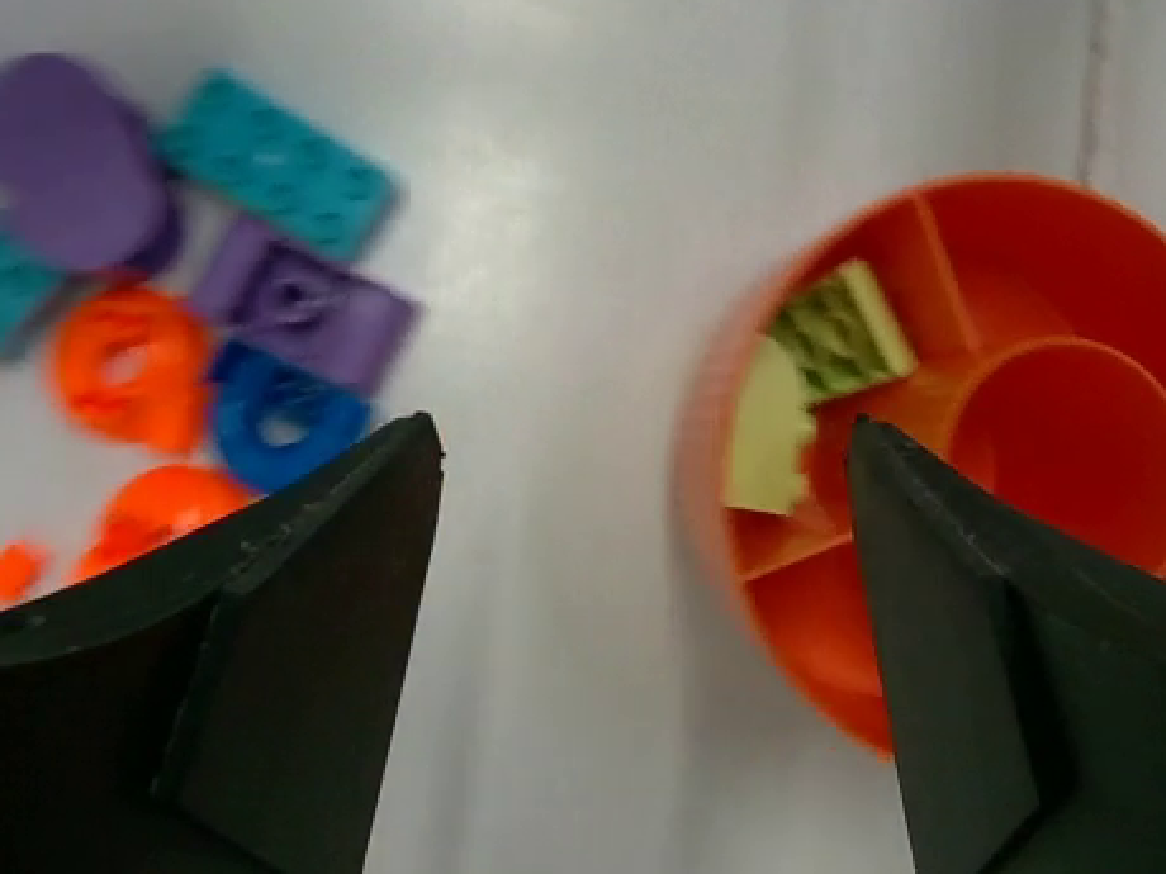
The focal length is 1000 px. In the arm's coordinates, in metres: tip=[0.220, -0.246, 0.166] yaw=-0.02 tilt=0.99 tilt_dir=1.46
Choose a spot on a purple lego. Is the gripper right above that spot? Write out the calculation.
Purple lego: pixel (300, 307)
Spot straight below the gripper: (589, 443)
Gap right in the image ≈ -0.085 m
Gap up in the image ≈ 0.040 m
Image right, in the arm's axes = (cos(yaw), sin(yaw)) = (cos(-0.02), sin(-0.02)) = (1.000, -0.020)
Image up, in the arm's axes = (-sin(yaw), cos(yaw)) = (0.020, 1.000)
Move = gap right × image right + gap up × image up = -0.085 × (1.000, -0.020) + 0.040 × (0.020, 1.000) = (-0.084, 0.042) m
Target = tip + move = (0.220, -0.246) + (-0.084, 0.042) = (0.136, -0.204) m
Distance to move = √((-0.084)² + 0.042²) = 0.094 m
Lined up (within 0.02 m)? 0.094 ≥ 0.02, so no
